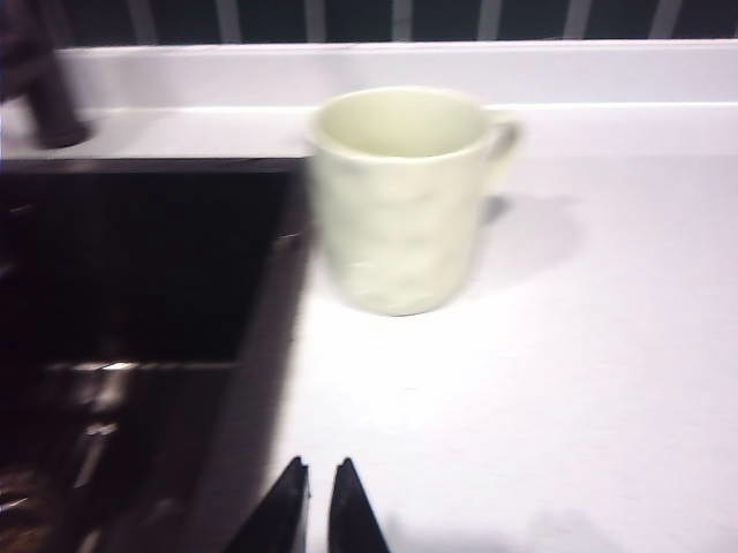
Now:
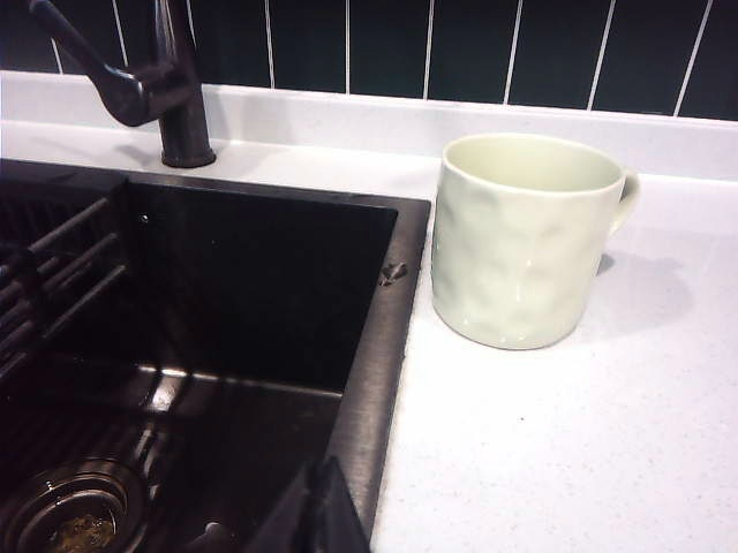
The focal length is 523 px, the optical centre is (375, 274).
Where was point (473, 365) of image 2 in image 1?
[365, 337]
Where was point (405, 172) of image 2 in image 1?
[301, 126]
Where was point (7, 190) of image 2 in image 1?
out of view
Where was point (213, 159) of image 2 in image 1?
[91, 133]
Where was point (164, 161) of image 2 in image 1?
[38, 142]
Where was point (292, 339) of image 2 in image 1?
[207, 314]
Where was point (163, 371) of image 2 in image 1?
[74, 367]
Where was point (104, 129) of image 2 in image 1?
out of view
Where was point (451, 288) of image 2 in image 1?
[336, 262]
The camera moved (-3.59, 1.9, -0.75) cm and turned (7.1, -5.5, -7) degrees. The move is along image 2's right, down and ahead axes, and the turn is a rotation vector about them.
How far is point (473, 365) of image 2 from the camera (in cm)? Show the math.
Same point in image 1: (365, 337)
Lens distortion: small
Without the rotation = (365, 337) rotated by (-7.1, 5.5, 7) degrees = (404, 406)
Disparity in x = 404 - 473 = -69 px
Pixels from centre = 404 - 375 = 29 px
Depth = (focal length * move right - pixels from centre * move ahead) / disparity = (523 * (-3.59) - 29 * (-0.75)) / (-69) = (-1877.57 - (-21.75)) / (-69) = -1855.82 / (-69) = 26.9 cm
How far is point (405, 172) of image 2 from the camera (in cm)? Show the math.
Same point in image 1: (301, 126)
Lens distortion: small
Without the rotation = (301, 126) rotated by (-7.1, 5.5, 7) degrees = (367, 190)
Disparity in x = 367 - 405 = -38 px
Pixels from centre = 367 - 375 = -8 px
Depth = (focal length * move right - pixels from centre * move ahead) / disparity = (523 * (-3.59) - (-8) * (-0.75)) / (-38) = (-1877.57 - 6) / (-38) = -1883.57 / (-38) = 49.6 cm
